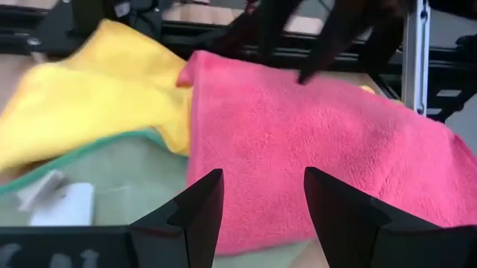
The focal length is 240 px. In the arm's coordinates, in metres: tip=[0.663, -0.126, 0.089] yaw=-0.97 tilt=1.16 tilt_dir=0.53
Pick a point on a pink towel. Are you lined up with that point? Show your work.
Pink towel: pixel (298, 150)
Going straight down, the gripper lands at: (239, 241)
Error right in the picture: about 0.047 m
Error up in the picture: about 0.074 m
Picture right, in the arm's axes = (cos(yaw), sin(yaw)) = (cos(-0.97), sin(-0.97)) = (0.565, -0.825)
Picture up, in the arm's axes = (-sin(yaw), cos(yaw)) = (0.825, 0.565)
Move = error right * picture right + error up * picture up = 0.047 * (0.565, -0.825) + 0.074 * (0.825, 0.565) = (0.088, 0.003) m
New position = tip + move = (0.663, -0.126) + (0.088, 0.003) = (0.751, -0.123) m
Length of the move = sqrt(0.088^2 + 0.003^2) = 0.088 m
Lined up (within 0.02 m)? 0.088 >= 0.02, so no
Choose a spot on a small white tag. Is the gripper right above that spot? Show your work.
Small white tag: pixel (63, 205)
Going straight down, the gripper lands at: (239, 241)
Error right in the picture: about -0.111 m
Error up in the picture: about 0.011 m
Picture right, in the arm's axes = (cos(yaw), sin(yaw)) = (cos(-0.97), sin(-0.97)) = (0.565, -0.825)
Picture up, in the arm's axes = (-sin(yaw), cos(yaw)) = (0.825, 0.565)
Move = error right * picture right + error up * picture up = -0.111 * (0.565, -0.825) + 0.011 * (0.825, 0.565) = (-0.054, 0.098) m
New position = tip + move = (0.663, -0.126) + (-0.054, 0.098) = (0.609, -0.028) m
Length of the move = sqrt((-0.054)^2 + 0.098^2) = 0.112 m
Lined up (within 0.02 m)? 0.112 >= 0.02, so no
